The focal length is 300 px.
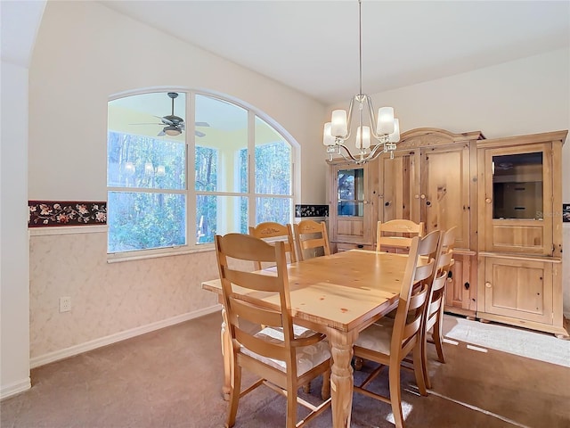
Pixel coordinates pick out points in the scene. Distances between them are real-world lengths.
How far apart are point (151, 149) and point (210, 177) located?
2.31 feet

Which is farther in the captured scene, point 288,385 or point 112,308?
point 112,308

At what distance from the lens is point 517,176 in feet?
9.63

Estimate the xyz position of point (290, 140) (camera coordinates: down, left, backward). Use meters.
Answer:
(-1.07, -0.08, -4.34)

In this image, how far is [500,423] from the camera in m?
1.59

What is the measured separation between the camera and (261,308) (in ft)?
4.83

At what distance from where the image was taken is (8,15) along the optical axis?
164 centimetres

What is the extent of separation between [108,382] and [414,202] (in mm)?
3284

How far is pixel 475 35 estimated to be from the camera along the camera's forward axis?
282 cm

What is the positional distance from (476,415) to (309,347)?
3.46ft

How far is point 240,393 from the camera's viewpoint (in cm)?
155

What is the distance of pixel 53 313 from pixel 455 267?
3671 millimetres

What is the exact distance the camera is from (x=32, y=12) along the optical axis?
1.66m

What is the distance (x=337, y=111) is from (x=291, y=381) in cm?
167

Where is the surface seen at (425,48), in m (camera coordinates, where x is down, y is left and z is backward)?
(-1.69, -1.44, -3.06)

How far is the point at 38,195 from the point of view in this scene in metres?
2.18

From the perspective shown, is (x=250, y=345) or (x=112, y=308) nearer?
(x=250, y=345)

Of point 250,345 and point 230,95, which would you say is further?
point 230,95

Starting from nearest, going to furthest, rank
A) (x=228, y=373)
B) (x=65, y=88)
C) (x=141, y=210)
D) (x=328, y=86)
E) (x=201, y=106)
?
1. (x=228, y=373)
2. (x=65, y=88)
3. (x=141, y=210)
4. (x=201, y=106)
5. (x=328, y=86)

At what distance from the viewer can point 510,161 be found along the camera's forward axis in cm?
295

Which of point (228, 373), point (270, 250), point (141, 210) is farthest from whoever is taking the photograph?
point (141, 210)

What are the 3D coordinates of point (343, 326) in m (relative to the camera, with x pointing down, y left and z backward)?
(0.43, -0.22, -1.15)

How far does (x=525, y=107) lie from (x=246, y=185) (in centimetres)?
326
